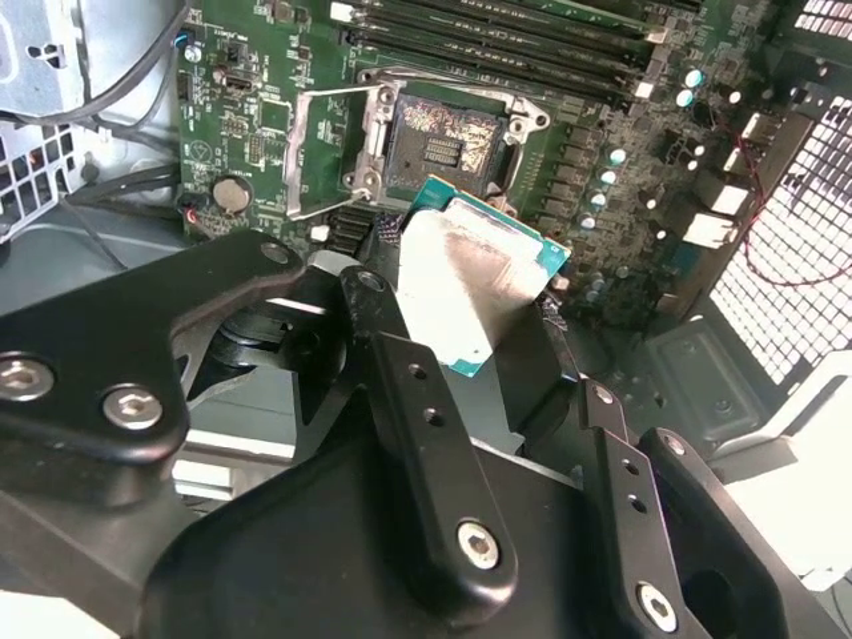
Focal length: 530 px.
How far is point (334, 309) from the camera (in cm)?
10.8
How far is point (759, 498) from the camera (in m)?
0.228
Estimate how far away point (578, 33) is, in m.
0.253
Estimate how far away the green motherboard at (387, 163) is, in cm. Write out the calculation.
True size ≈ 28.7 cm
Edges: (181, 163), (702, 163)
Apparent size = 702 − 181 = 521 px
Depth = focal length × true size ÷ apparent size = 530 × 28.7 ÷ 521 = 29.2 cm
